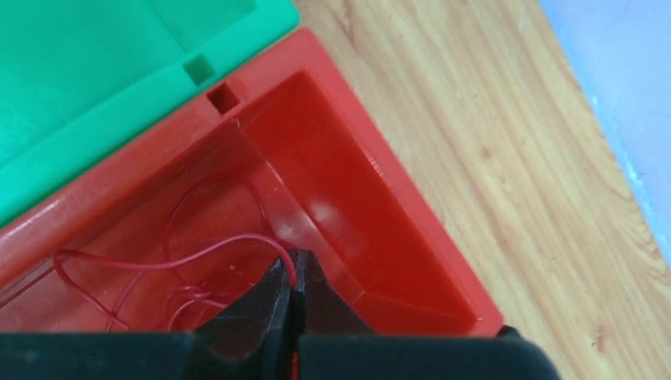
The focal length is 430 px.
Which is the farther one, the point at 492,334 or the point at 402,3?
the point at 402,3

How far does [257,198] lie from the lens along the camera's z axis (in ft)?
0.635

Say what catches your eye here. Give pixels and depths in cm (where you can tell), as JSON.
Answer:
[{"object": "red bin", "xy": [376, 196], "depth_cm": 14.3}, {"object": "thin red cable", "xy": [185, 261]}, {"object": "green bin", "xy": [44, 85], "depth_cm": 16.2}]

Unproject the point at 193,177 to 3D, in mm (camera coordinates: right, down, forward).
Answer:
(-61, -5, 182)

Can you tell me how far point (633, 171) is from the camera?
12.10 inches

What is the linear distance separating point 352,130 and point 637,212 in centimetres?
27.9

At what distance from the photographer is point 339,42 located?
0.222 meters

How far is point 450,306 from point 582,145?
0.199 metres

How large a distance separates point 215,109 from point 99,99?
8.1 cm

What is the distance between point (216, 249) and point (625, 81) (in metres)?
0.268

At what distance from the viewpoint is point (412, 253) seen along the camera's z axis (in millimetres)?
150

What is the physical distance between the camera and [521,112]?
0.894 feet

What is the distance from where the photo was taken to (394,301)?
18.6 cm

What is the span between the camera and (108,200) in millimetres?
100

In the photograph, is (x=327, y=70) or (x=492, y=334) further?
(x=492, y=334)

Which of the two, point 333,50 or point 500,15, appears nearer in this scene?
point 333,50

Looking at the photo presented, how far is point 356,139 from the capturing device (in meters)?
0.130

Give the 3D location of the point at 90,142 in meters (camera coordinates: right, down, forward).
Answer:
(-0.058, -0.011, 0.100)
